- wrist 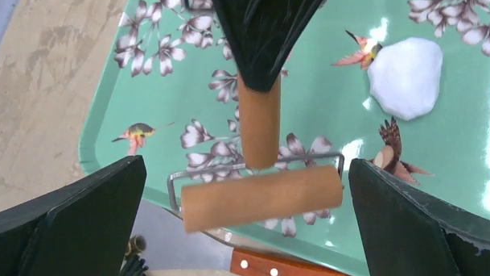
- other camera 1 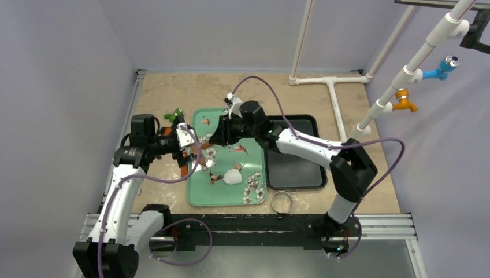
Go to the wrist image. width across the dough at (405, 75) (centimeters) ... 6.1
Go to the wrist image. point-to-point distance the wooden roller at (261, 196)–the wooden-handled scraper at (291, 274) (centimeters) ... 12.8
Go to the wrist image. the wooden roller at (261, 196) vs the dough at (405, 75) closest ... wooden roller
